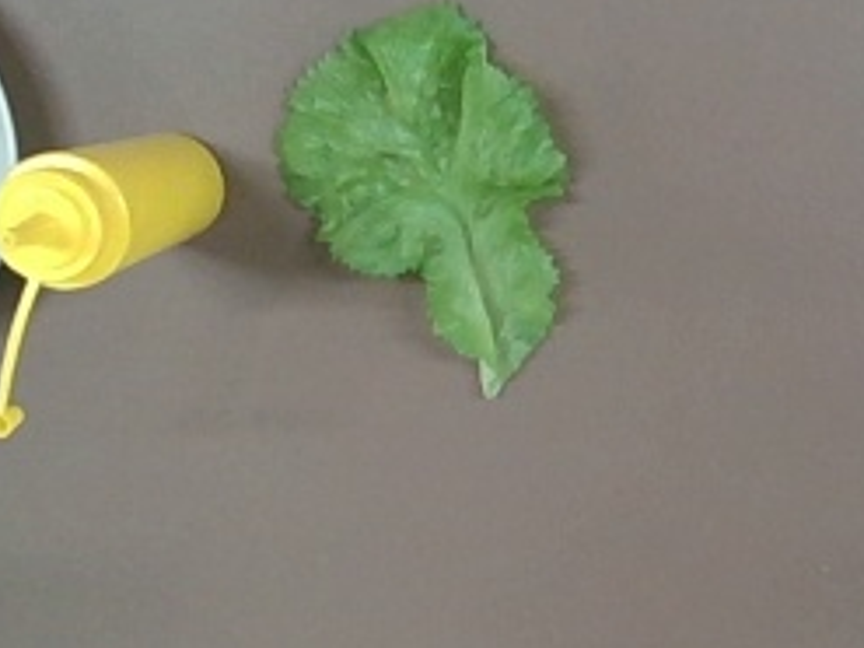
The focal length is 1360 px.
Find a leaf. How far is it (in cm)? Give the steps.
Position in the image: (418, 152)
Edges: (323, 57), (556, 290)
Size in pixels = √((556 - 323)² + (290 - 57)²) = 330 px
True size ≈ 14.2 cm
Distance from the camera = focal length × true size / size in pixels = 1360 × 14.2 / 330 = 58.5 cm
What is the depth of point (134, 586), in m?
0.64
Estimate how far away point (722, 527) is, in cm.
64.0
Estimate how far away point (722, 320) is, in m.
0.62
